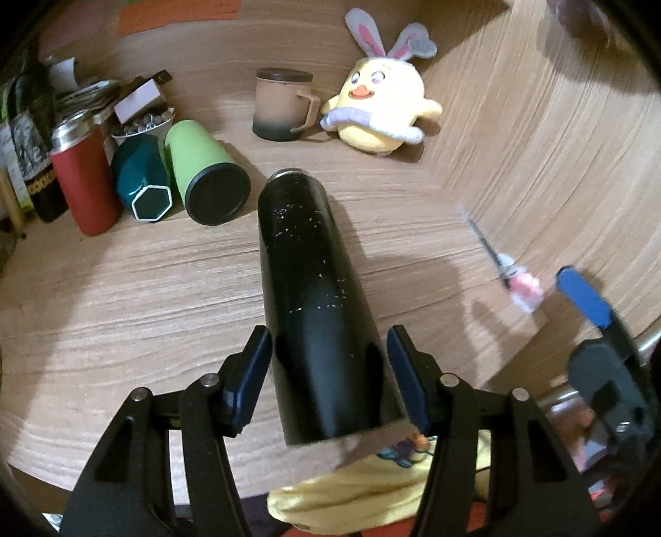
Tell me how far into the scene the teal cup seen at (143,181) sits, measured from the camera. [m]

~0.179 metres

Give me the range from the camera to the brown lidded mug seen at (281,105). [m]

~0.319 metres

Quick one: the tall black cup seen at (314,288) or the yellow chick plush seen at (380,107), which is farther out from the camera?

the yellow chick plush

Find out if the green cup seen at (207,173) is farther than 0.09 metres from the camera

yep

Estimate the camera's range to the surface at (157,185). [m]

~0.189 metres

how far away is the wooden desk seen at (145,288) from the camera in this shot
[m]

~0.171 metres

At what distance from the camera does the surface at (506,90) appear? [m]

~0.218 metres

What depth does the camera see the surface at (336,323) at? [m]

~0.117 metres

